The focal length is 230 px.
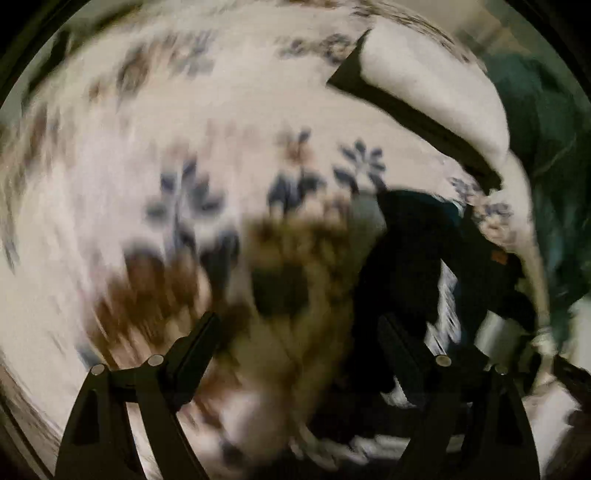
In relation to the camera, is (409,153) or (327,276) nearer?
(327,276)

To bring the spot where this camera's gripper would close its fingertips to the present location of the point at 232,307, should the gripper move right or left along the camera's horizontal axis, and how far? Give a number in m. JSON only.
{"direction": "left", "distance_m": 0.051}

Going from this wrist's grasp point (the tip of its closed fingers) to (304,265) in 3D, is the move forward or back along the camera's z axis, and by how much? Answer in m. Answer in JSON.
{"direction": "forward", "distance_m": 0.060}

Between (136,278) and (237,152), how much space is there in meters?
0.147

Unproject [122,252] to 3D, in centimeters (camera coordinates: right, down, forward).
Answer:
(-15.4, 0.3, 15.7)

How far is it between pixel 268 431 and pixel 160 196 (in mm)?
232

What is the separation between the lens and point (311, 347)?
178mm

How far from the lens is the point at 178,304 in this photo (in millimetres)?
162

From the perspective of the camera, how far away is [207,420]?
0.146 m

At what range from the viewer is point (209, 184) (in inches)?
7.32

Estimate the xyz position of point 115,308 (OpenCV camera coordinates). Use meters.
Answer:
(-0.158, 0.052, 0.146)

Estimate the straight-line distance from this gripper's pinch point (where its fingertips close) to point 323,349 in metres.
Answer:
0.074

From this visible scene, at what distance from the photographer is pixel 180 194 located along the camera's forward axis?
17.8cm

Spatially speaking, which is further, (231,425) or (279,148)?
(279,148)

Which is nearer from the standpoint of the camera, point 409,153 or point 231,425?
point 231,425

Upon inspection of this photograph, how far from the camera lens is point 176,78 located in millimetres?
201

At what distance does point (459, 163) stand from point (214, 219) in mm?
343

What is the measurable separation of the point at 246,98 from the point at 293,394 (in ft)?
1.002

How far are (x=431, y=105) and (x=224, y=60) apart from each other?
27.6 cm

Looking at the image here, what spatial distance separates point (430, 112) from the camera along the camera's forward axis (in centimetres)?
20.9

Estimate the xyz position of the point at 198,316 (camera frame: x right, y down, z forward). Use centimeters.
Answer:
(-7.9, 5.4, 16.4)

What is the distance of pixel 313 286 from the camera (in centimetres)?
18.9

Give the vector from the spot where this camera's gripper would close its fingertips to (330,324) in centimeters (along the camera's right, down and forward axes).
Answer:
(2.8, 2.9, 5.5)

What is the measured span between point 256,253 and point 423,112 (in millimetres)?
263

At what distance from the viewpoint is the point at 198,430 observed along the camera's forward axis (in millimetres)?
142
